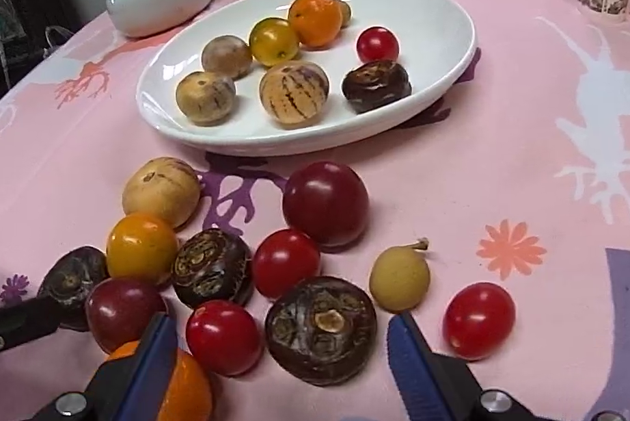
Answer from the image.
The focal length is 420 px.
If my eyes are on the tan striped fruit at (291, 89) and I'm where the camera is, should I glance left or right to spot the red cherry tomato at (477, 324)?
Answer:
Right
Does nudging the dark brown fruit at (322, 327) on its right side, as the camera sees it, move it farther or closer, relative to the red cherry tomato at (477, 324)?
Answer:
Farther
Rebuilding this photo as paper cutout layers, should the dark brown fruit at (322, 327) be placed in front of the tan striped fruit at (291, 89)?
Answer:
Yes
